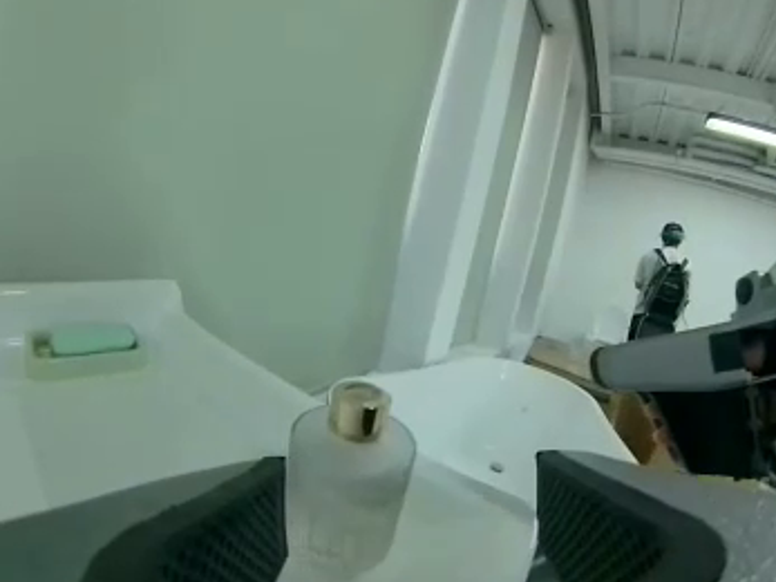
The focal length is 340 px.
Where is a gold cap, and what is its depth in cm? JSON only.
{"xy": [358, 406], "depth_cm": 15.3}
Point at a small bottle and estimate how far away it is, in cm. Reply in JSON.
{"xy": [349, 455], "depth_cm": 14.9}
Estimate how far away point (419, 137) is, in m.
1.089
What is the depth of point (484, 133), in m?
1.110
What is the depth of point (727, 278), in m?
3.068
